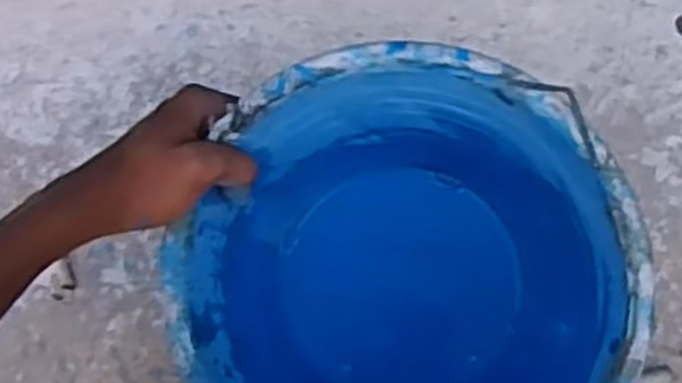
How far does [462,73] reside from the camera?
0.493 meters

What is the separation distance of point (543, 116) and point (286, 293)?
0.225 metres

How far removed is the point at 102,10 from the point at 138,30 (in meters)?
0.032

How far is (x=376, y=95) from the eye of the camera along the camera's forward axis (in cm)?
52.3

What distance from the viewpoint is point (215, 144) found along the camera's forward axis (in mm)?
483

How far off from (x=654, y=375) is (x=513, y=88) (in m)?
0.248

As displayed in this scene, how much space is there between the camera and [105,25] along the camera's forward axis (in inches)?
25.98

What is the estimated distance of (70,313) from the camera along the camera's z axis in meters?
0.649

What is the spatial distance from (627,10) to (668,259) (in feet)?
0.553

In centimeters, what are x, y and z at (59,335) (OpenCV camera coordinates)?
(-20.6, 10.5, 65.0)

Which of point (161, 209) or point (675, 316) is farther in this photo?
point (675, 316)

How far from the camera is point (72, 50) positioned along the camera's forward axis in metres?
0.659

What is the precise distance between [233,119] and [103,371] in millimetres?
260

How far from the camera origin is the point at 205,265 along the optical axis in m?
0.509

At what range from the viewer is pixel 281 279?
0.622m

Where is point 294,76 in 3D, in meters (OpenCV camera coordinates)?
(-0.025, -0.061, 0.496)

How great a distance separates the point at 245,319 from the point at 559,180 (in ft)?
0.709

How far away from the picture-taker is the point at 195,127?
0.499 meters

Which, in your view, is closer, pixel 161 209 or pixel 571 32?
pixel 161 209

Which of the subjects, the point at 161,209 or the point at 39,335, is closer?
the point at 161,209

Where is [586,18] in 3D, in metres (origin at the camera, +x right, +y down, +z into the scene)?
(0.163, -0.114, 0.639)
